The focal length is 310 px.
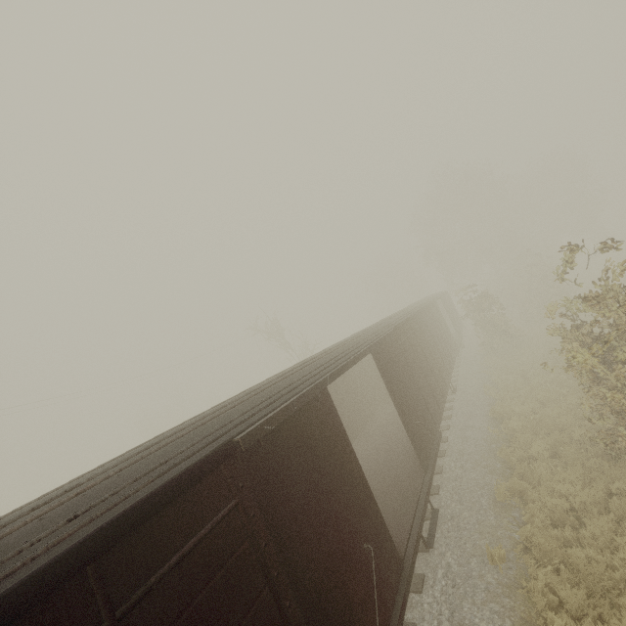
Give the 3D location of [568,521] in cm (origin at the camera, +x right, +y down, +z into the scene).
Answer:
(558, 456, 683)

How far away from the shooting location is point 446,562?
266 inches

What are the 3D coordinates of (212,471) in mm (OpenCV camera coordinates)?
(-1051, 1666, 3281)

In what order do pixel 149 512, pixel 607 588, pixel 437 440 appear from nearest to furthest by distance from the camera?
pixel 149 512
pixel 607 588
pixel 437 440

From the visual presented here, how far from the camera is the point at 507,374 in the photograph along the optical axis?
17.1 metres

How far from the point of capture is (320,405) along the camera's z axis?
5.30 m

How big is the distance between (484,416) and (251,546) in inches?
489

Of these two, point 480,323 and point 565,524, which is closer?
point 565,524

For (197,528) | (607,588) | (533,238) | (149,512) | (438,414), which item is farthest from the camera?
(533,238)

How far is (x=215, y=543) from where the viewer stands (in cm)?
301

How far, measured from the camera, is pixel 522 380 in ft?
50.8

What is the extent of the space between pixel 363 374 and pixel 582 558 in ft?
32.2

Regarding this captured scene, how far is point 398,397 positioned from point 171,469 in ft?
21.3

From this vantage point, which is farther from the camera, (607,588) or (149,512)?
(607,588)

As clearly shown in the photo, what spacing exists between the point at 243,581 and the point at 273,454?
1264mm

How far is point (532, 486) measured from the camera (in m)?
8.45

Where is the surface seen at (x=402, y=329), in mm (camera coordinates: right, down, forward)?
(3306, 596, 11562)

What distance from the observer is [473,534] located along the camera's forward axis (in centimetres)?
728

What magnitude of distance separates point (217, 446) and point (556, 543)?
7.13 metres

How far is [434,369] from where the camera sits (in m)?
13.2

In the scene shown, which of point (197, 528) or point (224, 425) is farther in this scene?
point (224, 425)

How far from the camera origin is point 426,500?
6988 millimetres
